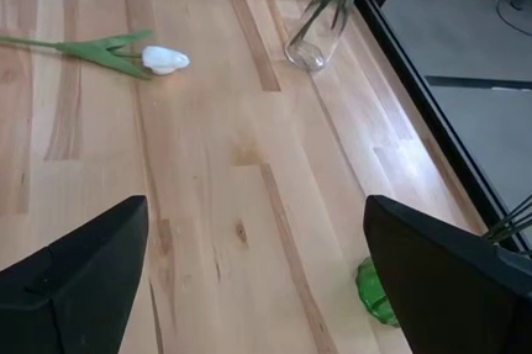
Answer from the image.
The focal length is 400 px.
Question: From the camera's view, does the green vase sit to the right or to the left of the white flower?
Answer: right

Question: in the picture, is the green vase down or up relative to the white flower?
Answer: down

